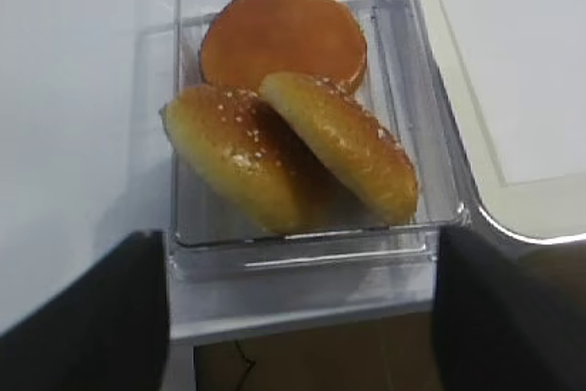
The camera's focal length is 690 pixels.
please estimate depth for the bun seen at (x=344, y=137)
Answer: 29.2 centimetres
